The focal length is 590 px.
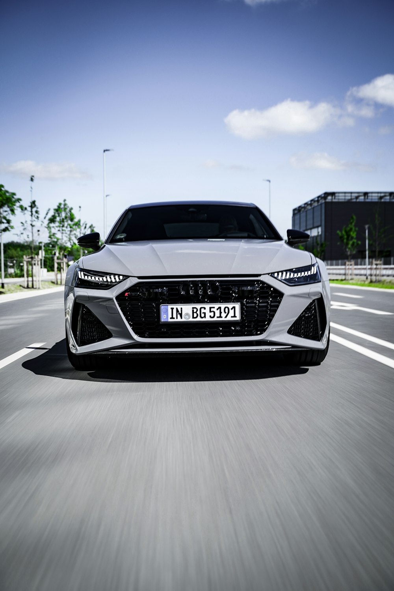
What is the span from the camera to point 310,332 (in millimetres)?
4582

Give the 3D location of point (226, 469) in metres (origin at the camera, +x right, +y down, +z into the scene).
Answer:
(0.13, 0.77, 2.61)

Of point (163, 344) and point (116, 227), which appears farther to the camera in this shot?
point (116, 227)

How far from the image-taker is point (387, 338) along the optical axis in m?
7.34

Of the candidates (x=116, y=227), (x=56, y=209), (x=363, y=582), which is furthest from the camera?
(x=56, y=209)

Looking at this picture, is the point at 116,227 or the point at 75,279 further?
the point at 116,227

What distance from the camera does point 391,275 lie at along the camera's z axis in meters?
35.5

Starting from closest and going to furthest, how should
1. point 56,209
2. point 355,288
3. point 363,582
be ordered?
point 363,582 < point 355,288 < point 56,209

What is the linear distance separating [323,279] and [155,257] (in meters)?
1.36

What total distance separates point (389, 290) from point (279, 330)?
1828cm

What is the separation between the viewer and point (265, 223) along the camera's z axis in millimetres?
6488

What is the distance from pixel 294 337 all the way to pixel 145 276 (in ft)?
3.97

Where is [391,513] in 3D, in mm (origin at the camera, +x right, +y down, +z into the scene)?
(703, 788, 2135)

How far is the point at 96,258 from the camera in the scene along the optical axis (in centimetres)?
478

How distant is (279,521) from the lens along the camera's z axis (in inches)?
81.8

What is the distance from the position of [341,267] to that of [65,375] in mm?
38999

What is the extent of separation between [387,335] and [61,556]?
644 cm

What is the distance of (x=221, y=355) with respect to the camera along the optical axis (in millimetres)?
4367

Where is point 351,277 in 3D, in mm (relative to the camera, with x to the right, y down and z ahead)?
(9155, -1085, 35031)

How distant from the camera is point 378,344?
22.3 ft

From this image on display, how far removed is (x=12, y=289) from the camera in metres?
25.2

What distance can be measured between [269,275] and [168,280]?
76cm
